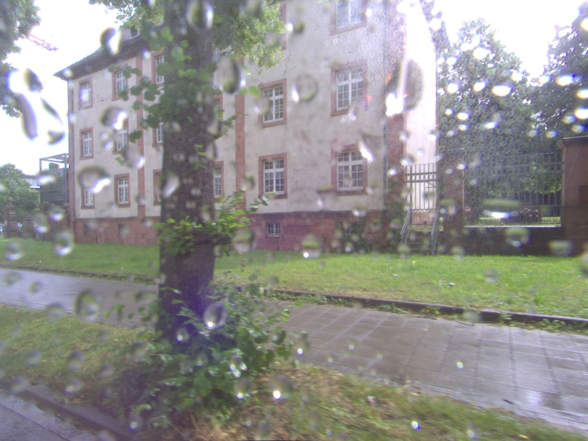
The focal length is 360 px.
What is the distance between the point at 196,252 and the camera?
2984 mm

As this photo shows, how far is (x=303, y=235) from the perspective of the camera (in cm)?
1634

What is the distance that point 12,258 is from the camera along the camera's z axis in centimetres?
1277

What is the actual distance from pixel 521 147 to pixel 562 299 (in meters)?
25.6

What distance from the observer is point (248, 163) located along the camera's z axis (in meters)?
17.8

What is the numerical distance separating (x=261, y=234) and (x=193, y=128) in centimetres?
1447

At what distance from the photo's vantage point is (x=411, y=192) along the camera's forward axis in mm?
15232

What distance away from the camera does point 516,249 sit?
41.1 feet

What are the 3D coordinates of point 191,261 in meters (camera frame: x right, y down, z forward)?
(-0.86, 0.33, 2.98)

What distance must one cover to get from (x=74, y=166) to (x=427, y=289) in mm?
26241

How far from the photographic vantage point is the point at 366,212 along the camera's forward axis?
1490 cm

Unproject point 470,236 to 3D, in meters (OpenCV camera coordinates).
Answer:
(6.24, 0.54, 13.20)

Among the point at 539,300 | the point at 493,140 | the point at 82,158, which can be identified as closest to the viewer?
the point at 539,300

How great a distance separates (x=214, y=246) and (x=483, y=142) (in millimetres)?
28937

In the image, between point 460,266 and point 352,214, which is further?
point 352,214

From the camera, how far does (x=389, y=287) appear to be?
6.57 metres

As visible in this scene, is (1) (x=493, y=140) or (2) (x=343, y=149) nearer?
(2) (x=343, y=149)

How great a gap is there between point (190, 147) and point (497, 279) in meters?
6.40

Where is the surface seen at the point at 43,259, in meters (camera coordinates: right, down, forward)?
(-9.03, 1.34, 12.49)

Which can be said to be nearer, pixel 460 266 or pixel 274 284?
pixel 274 284

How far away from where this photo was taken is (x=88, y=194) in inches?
964

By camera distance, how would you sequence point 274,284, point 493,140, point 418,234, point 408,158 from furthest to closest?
point 493,140, point 408,158, point 418,234, point 274,284

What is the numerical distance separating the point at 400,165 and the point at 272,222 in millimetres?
6286
